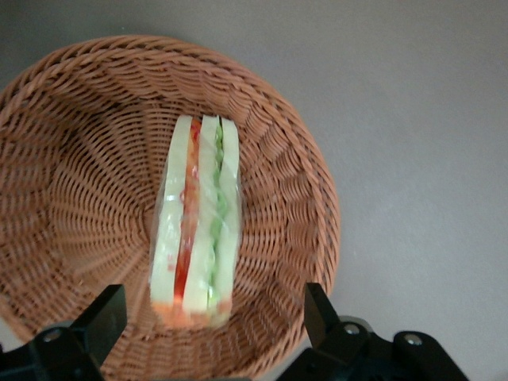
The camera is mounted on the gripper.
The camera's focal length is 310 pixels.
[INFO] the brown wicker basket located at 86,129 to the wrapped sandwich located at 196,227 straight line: 5.8 inches
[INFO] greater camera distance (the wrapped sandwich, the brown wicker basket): the brown wicker basket
